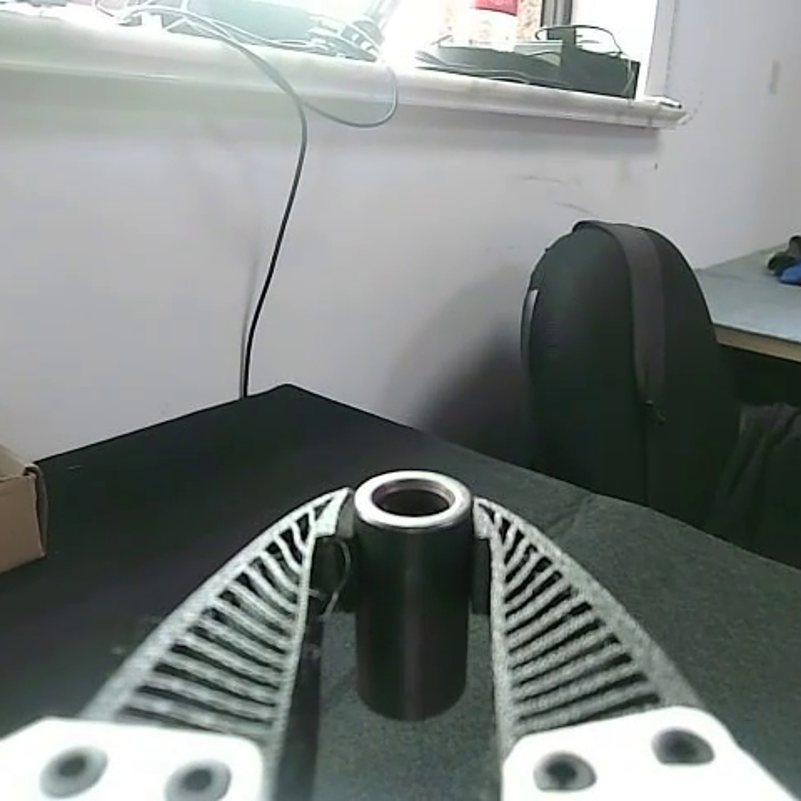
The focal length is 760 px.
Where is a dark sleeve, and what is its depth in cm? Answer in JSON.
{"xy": [414, 619], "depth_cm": 12.3}
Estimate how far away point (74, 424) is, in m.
0.524
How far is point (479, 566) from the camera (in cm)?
12.3
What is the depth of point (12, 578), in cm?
37.9
